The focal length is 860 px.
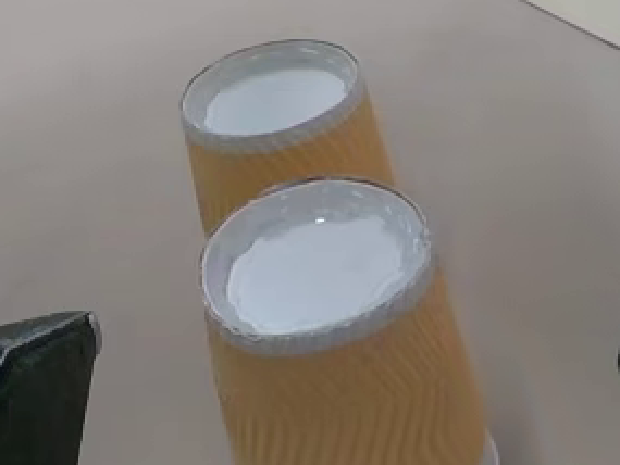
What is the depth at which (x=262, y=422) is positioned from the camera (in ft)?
0.603

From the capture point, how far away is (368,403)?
0.578ft

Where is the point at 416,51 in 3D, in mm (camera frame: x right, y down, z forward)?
(50, -86, 417)

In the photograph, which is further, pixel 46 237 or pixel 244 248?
pixel 46 237

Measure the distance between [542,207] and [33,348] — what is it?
0.255m

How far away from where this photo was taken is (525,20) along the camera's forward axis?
421 mm

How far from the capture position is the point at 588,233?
294 millimetres

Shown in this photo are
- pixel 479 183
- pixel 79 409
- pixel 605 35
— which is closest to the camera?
pixel 79 409

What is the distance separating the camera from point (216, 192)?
0.795 feet

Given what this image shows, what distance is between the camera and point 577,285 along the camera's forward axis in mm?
276

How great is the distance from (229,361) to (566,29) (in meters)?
0.291

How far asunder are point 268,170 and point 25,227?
6.75 inches

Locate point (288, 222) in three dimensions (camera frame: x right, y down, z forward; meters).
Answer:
(-0.005, -0.002, 0.198)

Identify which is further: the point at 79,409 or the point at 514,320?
the point at 514,320

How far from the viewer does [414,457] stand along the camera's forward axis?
189 mm

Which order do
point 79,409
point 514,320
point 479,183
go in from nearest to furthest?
point 79,409 → point 514,320 → point 479,183

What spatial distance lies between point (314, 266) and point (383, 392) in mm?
30

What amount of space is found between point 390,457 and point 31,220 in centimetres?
23.0

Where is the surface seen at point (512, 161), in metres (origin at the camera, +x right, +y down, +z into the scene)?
(0.077, -0.027, 0.333)

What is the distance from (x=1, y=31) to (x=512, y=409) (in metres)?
0.419

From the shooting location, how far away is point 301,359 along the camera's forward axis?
16.9 centimetres

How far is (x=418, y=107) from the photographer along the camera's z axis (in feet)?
1.234
